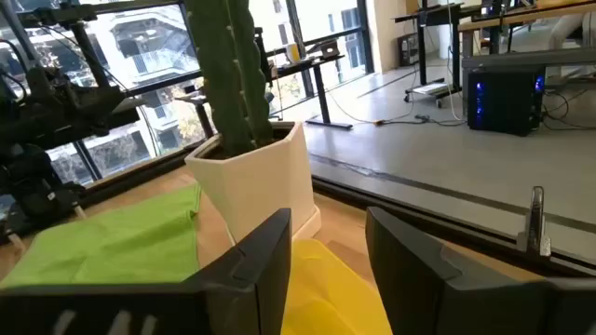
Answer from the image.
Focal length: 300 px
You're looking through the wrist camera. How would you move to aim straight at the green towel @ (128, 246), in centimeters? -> 25.1 to the left and 19.4 down
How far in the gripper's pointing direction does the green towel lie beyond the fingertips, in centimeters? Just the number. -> 25.9
